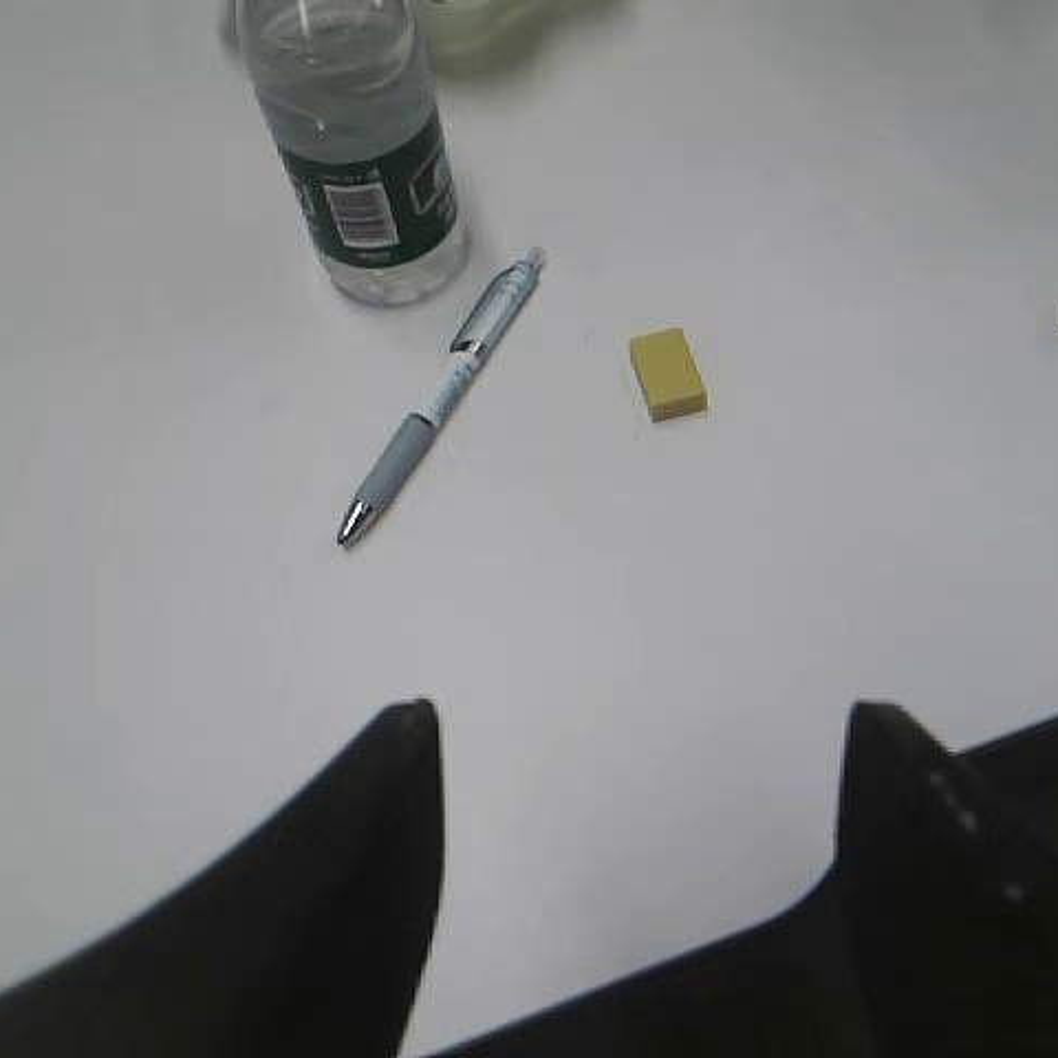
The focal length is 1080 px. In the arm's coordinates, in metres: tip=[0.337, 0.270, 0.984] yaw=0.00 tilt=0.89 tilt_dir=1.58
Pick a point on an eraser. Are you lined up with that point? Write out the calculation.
Eraser: pixel (673, 391)
Going straight down, the gripper lands at: (630, 988)
Error right in the image: about 0.017 m
Error up in the image: about 0.198 m
Image right, in the arm's axes = (cos(yaw), sin(yaw)) = (cos(0.00), sin(0.00)) = (1.000, 0.000)
Image up, in the arm's axes = (-sin(yaw), cos(yaw)) = (0.000, 1.000)
Move = error right * image right + error up * image up = 0.017 * (1.000, 0.000) + 0.198 * (0.000, 1.000) = (0.017, 0.198) m
Goal = tip + move = (0.337, 0.270) + (0.017, 0.198) = (0.354, 0.468) m
Distance to move = sqrt(0.017^2 + 0.198^2) = 0.199 m
Lined up (within 0.02 m)? 0.199 >= 0.02, so no
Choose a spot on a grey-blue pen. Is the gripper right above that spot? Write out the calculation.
Grey-blue pen: pixel (512, 287)
Going straight down, the gripper lands at: (630, 988)
Error right in the image: about -0.046 m
Error up in the image: about 0.252 m
Image right, in the arm's axes = (cos(yaw), sin(yaw)) = (cos(0.00), sin(0.00)) = (1.000, 0.000)
Image up, in the arm's axes = (-sin(yaw), cos(yaw)) = (0.000, 1.000)
Move = error right * image right + error up * image up = -0.046 * (1.000, 0.000) + 0.252 * (0.000, 1.000) = (-0.046, 0.252) m
Goal = tip + move = (0.337, 0.270) + (-0.046, 0.252) = (0.291, 0.522) m
Distance to move = sqrt((-0.046)^2 + 0.252^2) = 0.256 m
Lined up (within 0.02 m)? 0.256 >= 0.02, so no
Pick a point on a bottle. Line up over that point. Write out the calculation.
Bottle: pixel (340, 76)
Going straight down, the gripper lands at: (630, 988)
Error right in the image: about -0.092 m
Error up in the image: about 0.258 m
Image right, in the arm's axes = (cos(yaw), sin(yaw)) = (cos(0.00), sin(0.00)) = (1.000, 0.000)
Image up, in the arm's axes = (-sin(yaw), cos(yaw)) = (0.000, 1.000)
Move = error right * image right + error up * image up = -0.092 * (1.000, 0.000) + 0.258 * (0.000, 1.000) = (-0.092, 0.258) m
Goal = tip + move = (0.337, 0.270) + (-0.092, 0.258) = (0.245, 0.528) m
Distance to move = sqrt((-0.092)^2 + 0.258^2) = 0.274 m
Lined up already (within 0.02 m)? 0.274 >= 0.02, so no
